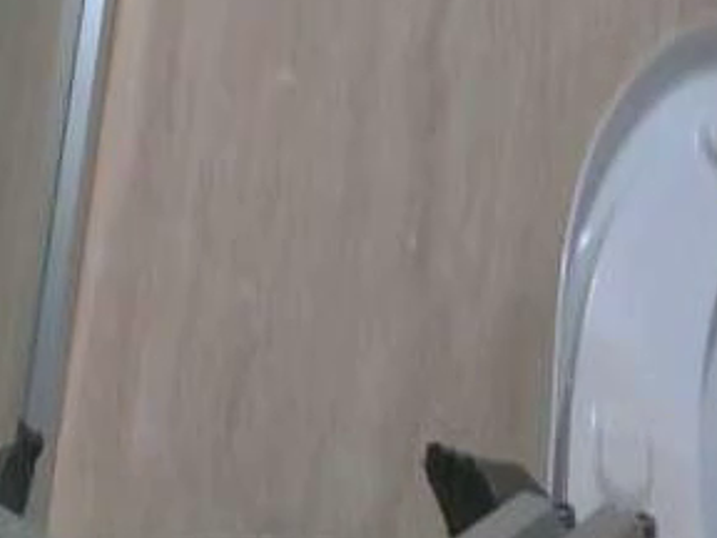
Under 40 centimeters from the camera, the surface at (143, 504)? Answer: No.
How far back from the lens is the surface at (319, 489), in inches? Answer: 31.8 inches from the camera.
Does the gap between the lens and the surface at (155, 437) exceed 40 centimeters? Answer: Yes.
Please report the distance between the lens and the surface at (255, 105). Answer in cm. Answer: Close to 84.2 centimeters.
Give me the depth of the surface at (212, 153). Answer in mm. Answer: Approximately 831 millimeters.
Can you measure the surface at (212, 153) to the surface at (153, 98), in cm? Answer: Approximately 7.9 centimeters.
